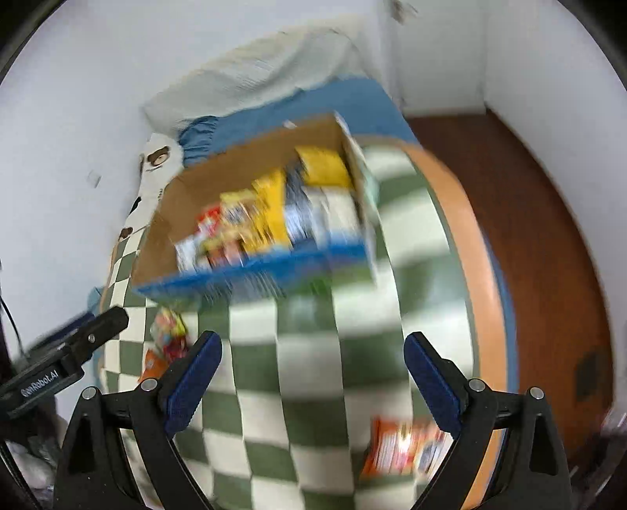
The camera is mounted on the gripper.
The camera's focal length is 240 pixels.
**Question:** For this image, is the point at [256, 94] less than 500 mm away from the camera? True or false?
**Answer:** False

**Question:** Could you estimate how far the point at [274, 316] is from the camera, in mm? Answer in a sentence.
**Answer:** The range from the camera to the point at [274, 316] is 309 mm.

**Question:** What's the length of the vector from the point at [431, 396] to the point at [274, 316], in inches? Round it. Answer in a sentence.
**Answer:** The distance of the point at [431, 396] from the point at [274, 316] is about 10 in.

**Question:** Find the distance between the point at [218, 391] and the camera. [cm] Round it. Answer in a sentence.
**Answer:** Looking through the camera, the point at [218, 391] is about 30 cm away.

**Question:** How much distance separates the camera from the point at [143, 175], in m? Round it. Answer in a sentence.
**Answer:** The z-distance from the camera to the point at [143, 175] is 1.02 m.

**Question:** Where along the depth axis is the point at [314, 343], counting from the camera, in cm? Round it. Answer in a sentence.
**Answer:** The camera is separated from the point at [314, 343] by 28 cm.

